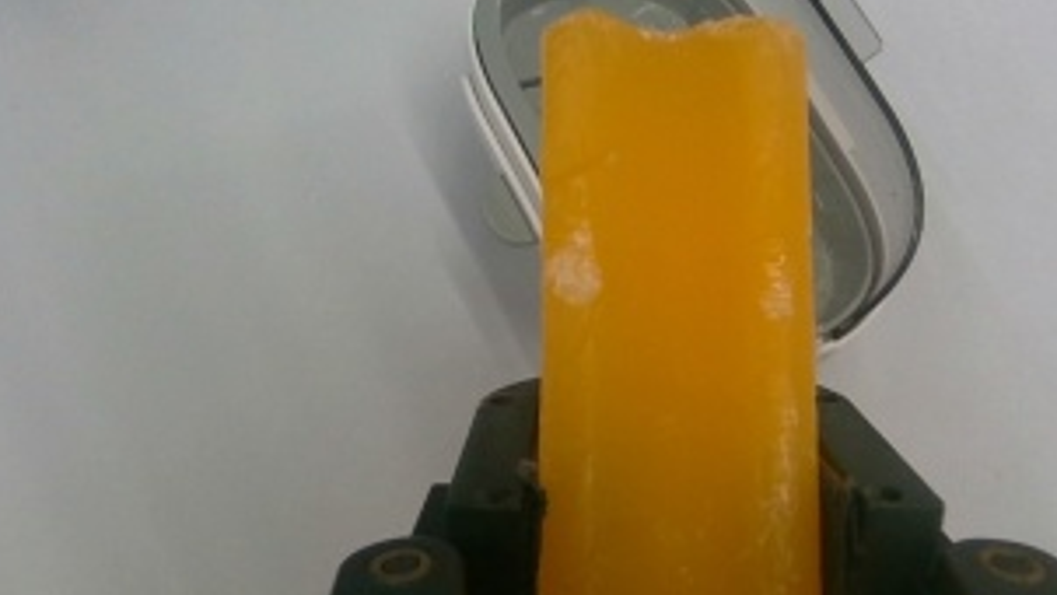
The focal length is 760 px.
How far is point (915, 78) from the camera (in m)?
0.251
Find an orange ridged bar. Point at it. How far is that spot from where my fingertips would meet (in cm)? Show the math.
Where the fingertips would meet: at (653, 442), depth ≈ 11.2 cm
Orange ridged bar: at (680, 565), depth ≈ 7.9 cm
Forward = object depth - fingertip depth = 7.9 - 11.2 = -3.3 cm
Right of the fingertips ≈ 0.0 cm
Down from the fingertips ≈ 1.1 cm
Total distance = sqrt(forward^2 + right^2 + down^2) = sqrt((-3.3)^2 + 0.0^2 + 1.1^2) = 3.5 cm
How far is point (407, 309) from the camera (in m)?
0.224
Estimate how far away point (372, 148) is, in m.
0.234
